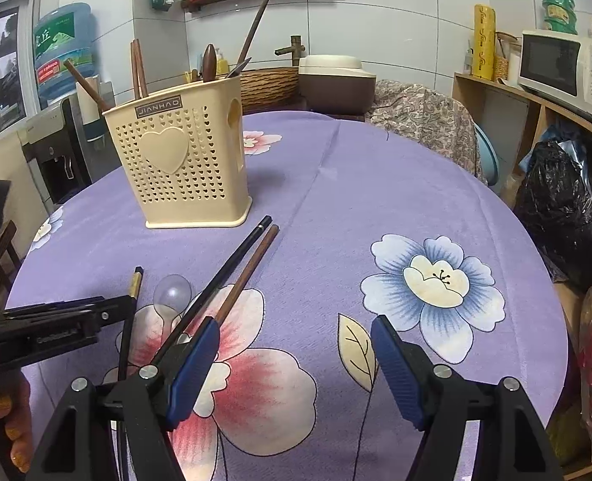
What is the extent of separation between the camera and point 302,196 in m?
0.319

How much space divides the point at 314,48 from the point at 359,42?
20.4cm

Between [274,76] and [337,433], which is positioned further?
[274,76]

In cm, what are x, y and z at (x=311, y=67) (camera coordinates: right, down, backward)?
(4.4, -49.2, -62.1)

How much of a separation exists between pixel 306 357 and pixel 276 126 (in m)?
0.532

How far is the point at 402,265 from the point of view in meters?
0.226

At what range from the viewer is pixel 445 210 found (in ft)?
0.945

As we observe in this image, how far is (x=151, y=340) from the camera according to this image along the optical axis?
172 millimetres

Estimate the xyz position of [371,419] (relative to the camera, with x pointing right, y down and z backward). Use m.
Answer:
(0.046, 0.108, -0.126)

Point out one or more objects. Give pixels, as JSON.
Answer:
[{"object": "gold-banded stick", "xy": [134, 292]}]

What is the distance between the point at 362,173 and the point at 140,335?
13.48 inches

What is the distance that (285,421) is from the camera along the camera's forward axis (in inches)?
5.09

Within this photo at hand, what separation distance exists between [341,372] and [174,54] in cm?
131.2

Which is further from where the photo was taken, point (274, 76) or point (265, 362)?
point (274, 76)

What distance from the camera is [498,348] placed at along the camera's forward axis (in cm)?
14.7

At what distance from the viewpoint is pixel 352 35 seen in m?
0.872

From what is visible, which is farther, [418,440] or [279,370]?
[279,370]

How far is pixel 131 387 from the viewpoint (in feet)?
0.191
